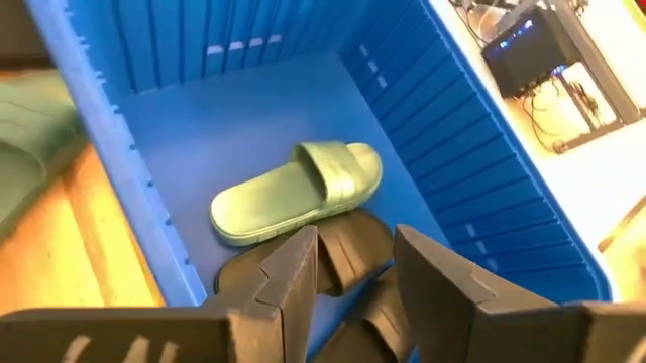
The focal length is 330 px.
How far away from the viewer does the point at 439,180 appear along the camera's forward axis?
0.53 metres

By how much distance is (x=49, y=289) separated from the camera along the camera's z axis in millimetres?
338

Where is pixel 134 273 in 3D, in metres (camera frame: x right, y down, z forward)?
(-0.225, 0.106, 0.377)

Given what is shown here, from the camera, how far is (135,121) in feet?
1.39

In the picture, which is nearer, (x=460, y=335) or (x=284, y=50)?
(x=460, y=335)

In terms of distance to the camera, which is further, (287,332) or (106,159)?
(106,159)

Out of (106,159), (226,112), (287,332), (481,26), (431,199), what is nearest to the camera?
(287,332)

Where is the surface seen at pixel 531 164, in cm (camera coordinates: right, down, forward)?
(25.6, -2.2, 41.2)

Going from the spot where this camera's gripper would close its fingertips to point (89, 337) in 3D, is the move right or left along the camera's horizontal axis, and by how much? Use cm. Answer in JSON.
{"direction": "left", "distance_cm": 3.7}

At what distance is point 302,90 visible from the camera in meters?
0.55

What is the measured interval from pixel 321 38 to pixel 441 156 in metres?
0.28

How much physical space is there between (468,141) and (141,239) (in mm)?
418

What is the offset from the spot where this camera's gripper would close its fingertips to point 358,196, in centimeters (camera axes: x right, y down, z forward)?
(3.1, 0.0, 34.2)

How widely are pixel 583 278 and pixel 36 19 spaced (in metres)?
0.61

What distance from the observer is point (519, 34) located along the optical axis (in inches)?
97.83

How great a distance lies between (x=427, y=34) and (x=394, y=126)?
15.9cm

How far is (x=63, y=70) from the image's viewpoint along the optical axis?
233 millimetres

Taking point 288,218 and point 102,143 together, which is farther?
point 288,218

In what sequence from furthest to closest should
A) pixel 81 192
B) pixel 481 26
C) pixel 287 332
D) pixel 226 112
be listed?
1. pixel 481 26
2. pixel 226 112
3. pixel 81 192
4. pixel 287 332

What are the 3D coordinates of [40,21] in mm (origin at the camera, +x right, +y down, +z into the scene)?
(-210, -118, 237)

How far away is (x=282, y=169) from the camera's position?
0.46 metres

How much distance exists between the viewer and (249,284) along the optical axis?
6.6 centimetres

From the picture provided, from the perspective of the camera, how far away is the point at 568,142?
2628mm

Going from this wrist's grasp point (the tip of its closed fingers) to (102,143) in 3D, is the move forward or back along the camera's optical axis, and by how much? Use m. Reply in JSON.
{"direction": "forward", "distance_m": 0.118}

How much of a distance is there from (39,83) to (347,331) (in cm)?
48.0

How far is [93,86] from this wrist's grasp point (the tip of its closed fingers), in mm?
240

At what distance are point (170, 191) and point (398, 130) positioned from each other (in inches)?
14.39
